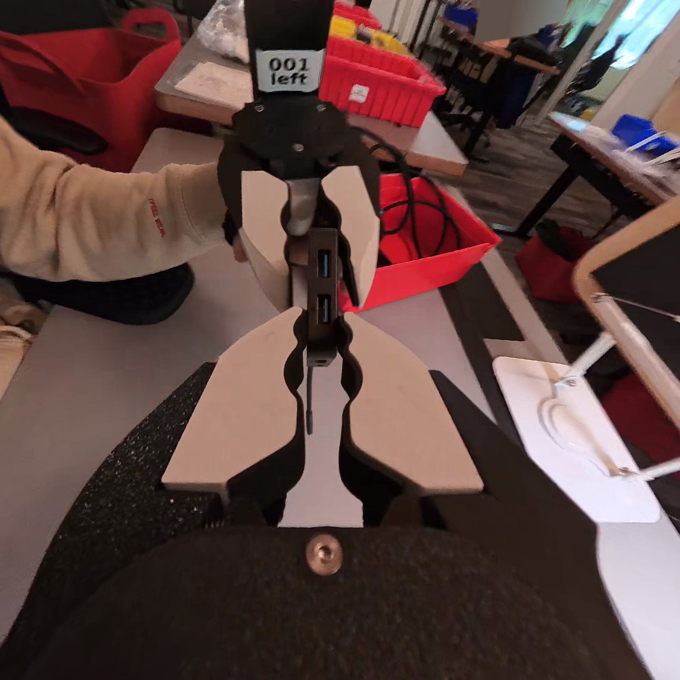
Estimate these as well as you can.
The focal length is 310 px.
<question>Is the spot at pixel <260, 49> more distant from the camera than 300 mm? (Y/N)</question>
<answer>N.</answer>
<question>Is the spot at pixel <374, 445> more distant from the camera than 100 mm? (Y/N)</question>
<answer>N.</answer>
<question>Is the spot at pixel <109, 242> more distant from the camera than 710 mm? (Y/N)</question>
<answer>N.</answer>
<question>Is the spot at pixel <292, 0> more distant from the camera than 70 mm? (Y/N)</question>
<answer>Y.</answer>
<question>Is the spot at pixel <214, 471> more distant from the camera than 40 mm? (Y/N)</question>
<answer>Y.</answer>
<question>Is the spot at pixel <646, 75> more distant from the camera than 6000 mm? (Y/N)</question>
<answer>N.</answer>
